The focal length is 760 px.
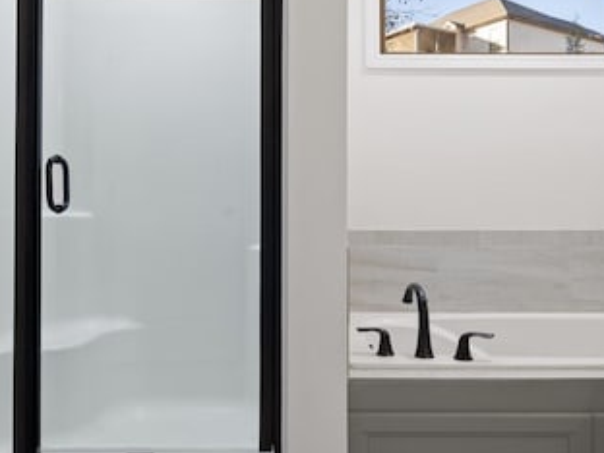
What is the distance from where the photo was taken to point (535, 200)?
3332 mm

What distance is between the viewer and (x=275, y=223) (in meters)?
2.35

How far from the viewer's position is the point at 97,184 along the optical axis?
7.87ft

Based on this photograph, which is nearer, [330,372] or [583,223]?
[330,372]

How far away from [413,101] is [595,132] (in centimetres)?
82

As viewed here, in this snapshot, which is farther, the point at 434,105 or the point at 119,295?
the point at 434,105

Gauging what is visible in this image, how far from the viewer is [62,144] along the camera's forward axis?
2391 mm

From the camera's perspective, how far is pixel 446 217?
11.0ft

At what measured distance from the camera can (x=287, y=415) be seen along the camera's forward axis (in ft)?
7.42

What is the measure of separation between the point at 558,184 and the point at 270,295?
1618mm

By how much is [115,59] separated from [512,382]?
1578mm

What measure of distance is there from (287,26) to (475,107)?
53.9 inches

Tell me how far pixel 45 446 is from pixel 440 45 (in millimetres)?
2263

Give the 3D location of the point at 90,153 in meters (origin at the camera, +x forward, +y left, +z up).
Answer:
(2.39, 0.65, 0.23)

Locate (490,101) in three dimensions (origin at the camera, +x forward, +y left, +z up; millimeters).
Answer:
(3315, -834, 551)

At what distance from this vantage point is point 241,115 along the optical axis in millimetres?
2374

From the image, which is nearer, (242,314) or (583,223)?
(242,314)

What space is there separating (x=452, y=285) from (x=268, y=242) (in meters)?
1.26

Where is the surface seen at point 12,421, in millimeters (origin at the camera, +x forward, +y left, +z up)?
(2400, 881, -592)

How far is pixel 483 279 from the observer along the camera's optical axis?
3.34 metres

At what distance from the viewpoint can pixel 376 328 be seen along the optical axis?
9.44ft
